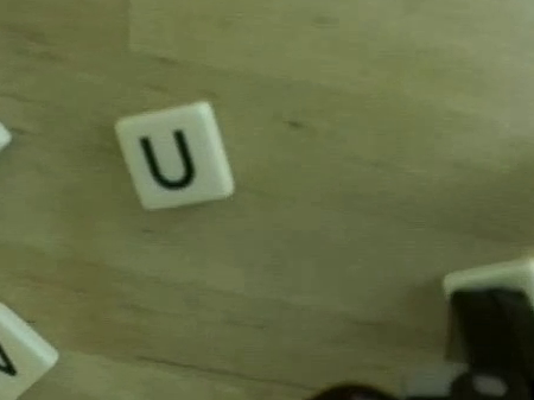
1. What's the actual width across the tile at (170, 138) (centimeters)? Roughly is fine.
2 cm
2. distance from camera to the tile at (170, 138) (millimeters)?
165 mm
